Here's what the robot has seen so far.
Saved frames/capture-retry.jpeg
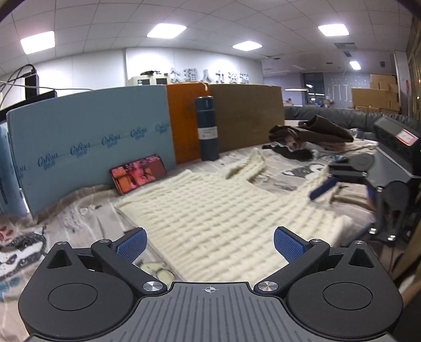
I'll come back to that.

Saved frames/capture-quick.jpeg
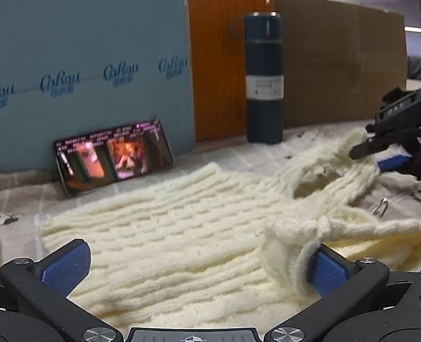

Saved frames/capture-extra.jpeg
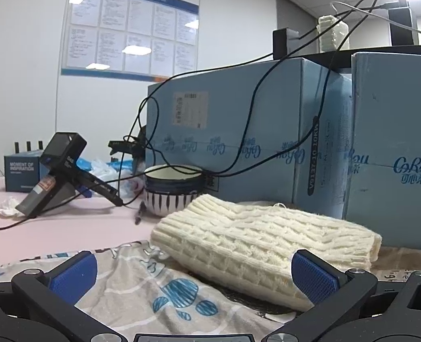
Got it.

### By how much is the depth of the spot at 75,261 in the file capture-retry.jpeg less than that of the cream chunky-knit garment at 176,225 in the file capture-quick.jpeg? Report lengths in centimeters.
18.9cm

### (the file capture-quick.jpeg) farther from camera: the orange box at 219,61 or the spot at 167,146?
the orange box at 219,61

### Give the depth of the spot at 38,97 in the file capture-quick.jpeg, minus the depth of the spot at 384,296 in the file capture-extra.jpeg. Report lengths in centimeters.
25.4cm

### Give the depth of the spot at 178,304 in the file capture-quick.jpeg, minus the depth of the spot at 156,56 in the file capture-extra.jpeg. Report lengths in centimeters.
-203.6cm

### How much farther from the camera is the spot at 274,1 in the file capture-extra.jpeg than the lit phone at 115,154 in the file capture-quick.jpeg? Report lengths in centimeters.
251.1cm

